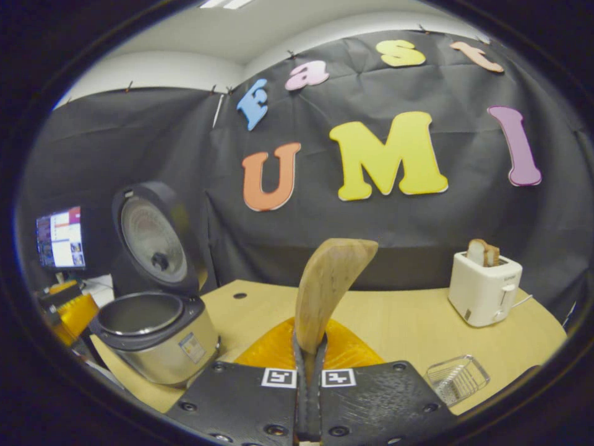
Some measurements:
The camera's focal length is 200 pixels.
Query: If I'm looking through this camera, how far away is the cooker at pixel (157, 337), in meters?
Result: 0.199 m.
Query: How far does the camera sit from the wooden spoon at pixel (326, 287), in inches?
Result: 3.5 in.
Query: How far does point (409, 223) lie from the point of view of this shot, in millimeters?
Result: 548 mm.
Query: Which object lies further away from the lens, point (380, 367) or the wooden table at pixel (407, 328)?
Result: The wooden table at pixel (407, 328).
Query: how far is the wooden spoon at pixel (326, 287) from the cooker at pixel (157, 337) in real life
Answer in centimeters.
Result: 29.5 cm.
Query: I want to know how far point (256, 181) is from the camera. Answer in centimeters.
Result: 92.3 cm.
